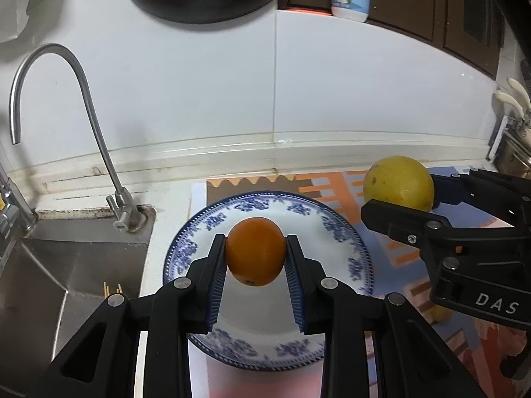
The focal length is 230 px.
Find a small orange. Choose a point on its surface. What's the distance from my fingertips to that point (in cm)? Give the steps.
Where the fingertips would meet: pixel (254, 242), depth ≈ 13.1 cm
Small orange: pixel (254, 245), depth ≈ 10.4 cm
Forward = object depth - fingertip depth = 10.4 - 13.1 = -2.7 cm
Right of the fingertips ≈ 0.0 cm
Down from the fingertips ≈ -0.6 cm
Distance = √(forward² + right² + down²) = √((-2.7)² + 0.0² + (-0.6)²) = 2.8 cm
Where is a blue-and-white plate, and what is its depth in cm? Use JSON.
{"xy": [254, 334], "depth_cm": 16.8}
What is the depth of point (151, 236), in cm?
28.0
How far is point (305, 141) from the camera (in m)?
0.359
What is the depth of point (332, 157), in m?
0.369
